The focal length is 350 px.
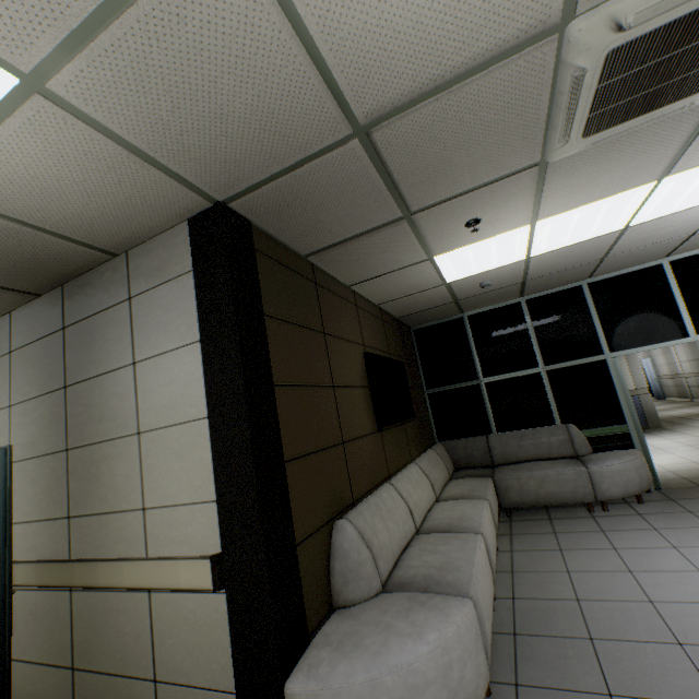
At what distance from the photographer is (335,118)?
179 cm

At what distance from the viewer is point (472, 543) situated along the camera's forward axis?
293 centimetres

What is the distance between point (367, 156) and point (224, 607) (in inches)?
107

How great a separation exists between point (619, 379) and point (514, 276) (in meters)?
2.46

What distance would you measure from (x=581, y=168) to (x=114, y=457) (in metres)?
3.99

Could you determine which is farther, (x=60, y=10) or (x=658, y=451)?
(x=658, y=451)

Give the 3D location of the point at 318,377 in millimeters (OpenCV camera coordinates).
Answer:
(-261, 233, 2930)

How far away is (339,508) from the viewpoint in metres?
2.72

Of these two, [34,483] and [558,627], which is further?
[34,483]

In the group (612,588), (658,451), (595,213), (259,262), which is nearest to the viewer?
(259,262)

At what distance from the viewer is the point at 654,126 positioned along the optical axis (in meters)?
2.29

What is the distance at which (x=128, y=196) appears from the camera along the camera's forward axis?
6.73ft

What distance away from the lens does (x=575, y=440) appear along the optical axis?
5355mm

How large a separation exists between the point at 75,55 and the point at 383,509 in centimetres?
330

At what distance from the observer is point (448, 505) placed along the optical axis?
400cm

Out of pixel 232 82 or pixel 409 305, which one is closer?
pixel 232 82

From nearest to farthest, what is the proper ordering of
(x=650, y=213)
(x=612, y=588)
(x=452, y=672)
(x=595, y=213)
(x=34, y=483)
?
(x=452, y=672) → (x=34, y=483) → (x=612, y=588) → (x=595, y=213) → (x=650, y=213)

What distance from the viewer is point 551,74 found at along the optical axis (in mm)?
1765

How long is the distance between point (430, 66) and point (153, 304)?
2.17 m

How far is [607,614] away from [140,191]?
4.39 metres

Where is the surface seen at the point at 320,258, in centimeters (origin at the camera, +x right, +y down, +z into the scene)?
(-27, -85, 327)

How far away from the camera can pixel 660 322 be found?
208 inches

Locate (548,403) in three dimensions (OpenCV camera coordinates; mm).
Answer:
(3288, 892, 5766)
